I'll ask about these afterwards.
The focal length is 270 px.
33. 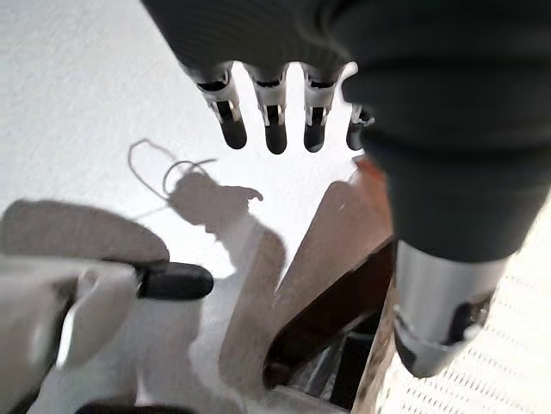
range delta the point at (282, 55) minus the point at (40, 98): -39 cm
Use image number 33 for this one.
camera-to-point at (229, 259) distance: 54 cm
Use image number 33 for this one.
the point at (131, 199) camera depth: 50 cm
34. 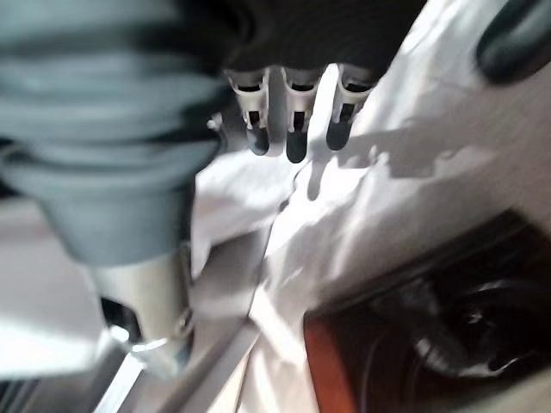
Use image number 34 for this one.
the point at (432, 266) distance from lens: 38 cm
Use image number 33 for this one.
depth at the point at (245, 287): 54 cm
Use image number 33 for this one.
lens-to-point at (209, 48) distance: 8 cm
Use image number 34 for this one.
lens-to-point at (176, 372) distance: 9 cm
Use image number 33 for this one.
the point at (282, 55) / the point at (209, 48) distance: 2 cm
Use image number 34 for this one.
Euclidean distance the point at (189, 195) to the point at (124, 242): 2 cm
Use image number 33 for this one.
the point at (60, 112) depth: 47 cm
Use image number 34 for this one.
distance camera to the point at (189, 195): 7 cm
